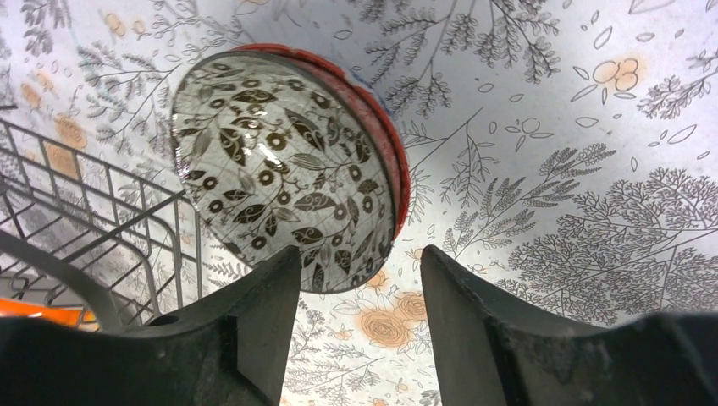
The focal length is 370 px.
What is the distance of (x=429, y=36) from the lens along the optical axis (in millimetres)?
174

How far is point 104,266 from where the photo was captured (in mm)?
396

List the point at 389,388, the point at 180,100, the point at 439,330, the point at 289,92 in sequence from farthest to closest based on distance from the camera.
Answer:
the point at 389,388, the point at 289,92, the point at 180,100, the point at 439,330

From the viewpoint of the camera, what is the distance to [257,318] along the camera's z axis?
0.090m

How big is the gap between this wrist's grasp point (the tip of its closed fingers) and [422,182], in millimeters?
83

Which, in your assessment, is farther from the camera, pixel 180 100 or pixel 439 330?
pixel 180 100

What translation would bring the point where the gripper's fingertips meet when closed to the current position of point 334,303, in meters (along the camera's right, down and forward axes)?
(-0.023, 0.061, 0.153)

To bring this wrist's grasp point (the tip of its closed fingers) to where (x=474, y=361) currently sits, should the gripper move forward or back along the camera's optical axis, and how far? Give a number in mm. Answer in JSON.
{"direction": "back", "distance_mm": 70}

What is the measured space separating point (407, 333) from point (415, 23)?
225 mm

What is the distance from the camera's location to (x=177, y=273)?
0.357 m

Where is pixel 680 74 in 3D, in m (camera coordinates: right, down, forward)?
(0.132, -0.055, 0.151)

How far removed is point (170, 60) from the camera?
228 millimetres

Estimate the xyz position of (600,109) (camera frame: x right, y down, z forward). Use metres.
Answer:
(0.110, -0.045, 0.167)

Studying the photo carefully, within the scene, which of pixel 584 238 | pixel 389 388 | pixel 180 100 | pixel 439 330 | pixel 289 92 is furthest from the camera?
pixel 389 388

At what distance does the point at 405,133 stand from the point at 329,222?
2.57 inches

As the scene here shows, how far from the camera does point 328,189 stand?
0.210 meters

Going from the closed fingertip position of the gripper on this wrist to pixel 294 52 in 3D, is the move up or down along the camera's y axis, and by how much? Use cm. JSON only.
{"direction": "up", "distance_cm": 7.6}

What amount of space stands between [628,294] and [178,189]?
0.319 m

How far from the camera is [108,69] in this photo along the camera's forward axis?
0.815ft

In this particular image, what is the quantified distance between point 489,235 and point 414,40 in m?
0.119

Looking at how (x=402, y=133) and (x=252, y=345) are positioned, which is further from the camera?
(x=402, y=133)

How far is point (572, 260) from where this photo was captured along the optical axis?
21.1cm

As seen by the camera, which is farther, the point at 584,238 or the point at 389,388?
the point at 389,388

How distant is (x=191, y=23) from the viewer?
0.210 meters

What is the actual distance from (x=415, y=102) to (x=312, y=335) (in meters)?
0.238

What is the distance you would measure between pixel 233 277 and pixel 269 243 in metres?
0.146

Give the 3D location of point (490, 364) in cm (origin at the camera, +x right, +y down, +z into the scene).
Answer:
(2.4, 3.0, 6.9)
